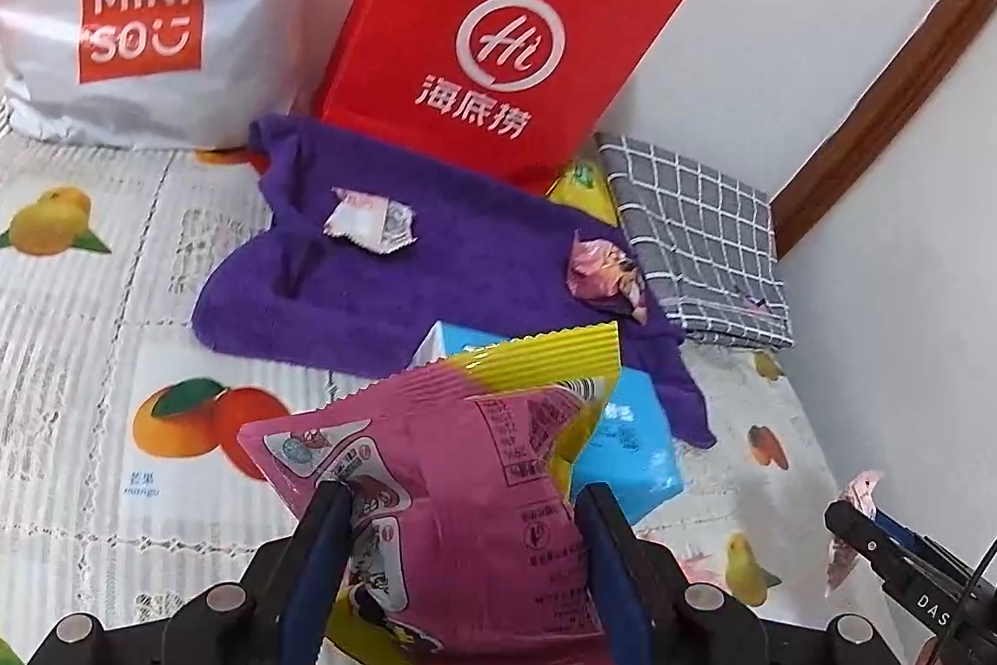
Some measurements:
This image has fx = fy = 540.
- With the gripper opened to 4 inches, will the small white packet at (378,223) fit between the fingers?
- Yes
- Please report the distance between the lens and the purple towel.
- Close to 17.2 inches.
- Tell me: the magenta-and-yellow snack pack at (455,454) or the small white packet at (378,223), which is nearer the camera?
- The magenta-and-yellow snack pack, it seems.
